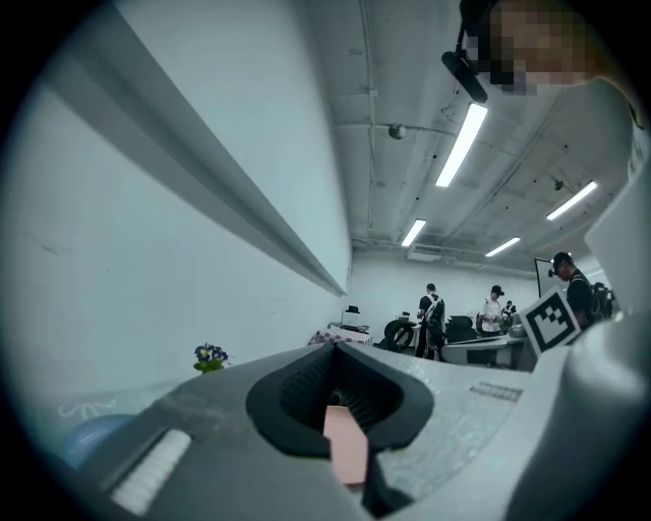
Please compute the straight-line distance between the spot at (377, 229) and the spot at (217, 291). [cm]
406.4 centimetres
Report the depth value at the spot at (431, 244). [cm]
Roughly 408.5 centimetres from the viewpoint.
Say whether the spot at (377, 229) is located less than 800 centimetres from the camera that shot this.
yes
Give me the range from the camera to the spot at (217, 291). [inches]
The camera is 22.0 inches from the spot at (217, 291).
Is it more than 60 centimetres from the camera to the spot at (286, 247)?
yes
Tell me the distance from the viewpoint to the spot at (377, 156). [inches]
That's 79.1 inches.
